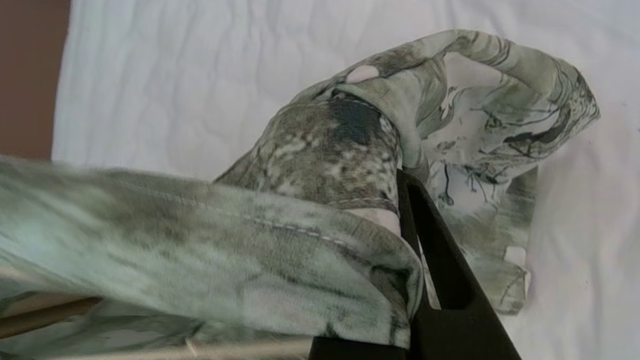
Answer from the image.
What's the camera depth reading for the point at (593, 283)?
around 23.7 cm

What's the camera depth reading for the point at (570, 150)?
around 25.1 cm

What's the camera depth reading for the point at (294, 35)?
around 41.6 cm

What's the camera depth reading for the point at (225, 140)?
around 48.8 cm

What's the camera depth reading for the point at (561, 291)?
around 24.8 cm

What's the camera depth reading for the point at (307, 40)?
around 40.5 cm

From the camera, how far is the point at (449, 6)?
around 30.9 cm

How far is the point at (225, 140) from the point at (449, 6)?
around 28.5 cm

